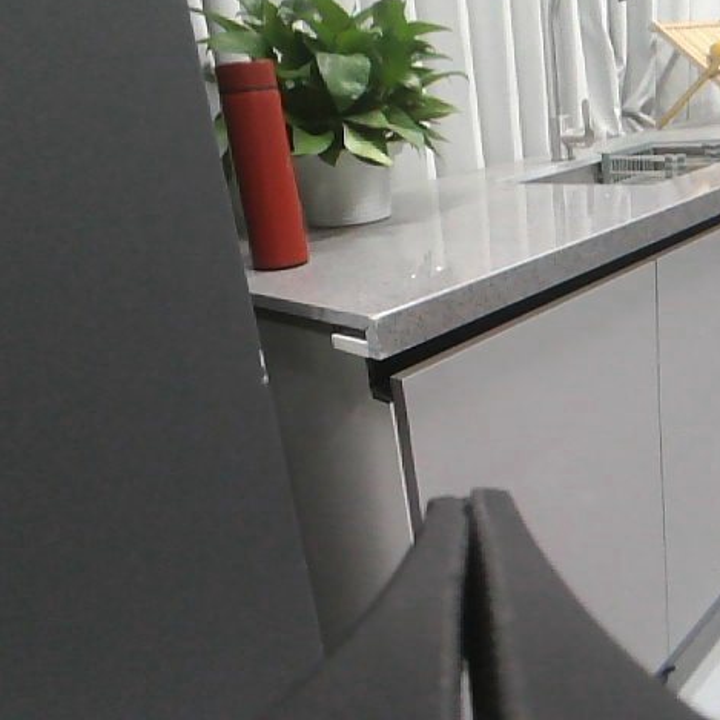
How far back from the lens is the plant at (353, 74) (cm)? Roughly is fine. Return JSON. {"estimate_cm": 99}
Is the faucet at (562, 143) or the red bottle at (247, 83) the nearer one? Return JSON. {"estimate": "red bottle"}
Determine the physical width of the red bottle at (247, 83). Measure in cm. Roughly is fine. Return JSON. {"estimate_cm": 6}
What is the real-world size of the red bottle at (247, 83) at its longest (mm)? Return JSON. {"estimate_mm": 232}
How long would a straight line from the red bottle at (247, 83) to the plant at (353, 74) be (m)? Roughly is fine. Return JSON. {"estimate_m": 0.20}
